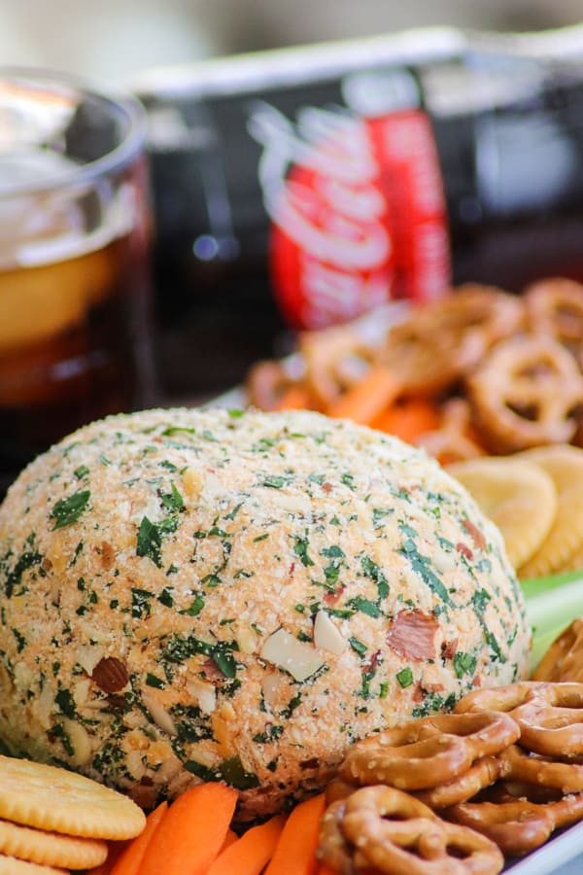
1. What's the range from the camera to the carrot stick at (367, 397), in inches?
22.4 in
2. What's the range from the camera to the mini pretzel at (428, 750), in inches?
14.9 in
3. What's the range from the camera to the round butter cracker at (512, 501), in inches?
18.9 in
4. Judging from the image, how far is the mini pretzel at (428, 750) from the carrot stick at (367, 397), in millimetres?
211 mm
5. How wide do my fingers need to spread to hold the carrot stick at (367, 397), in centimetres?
1.3 cm
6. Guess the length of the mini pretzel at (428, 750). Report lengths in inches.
1.7 in
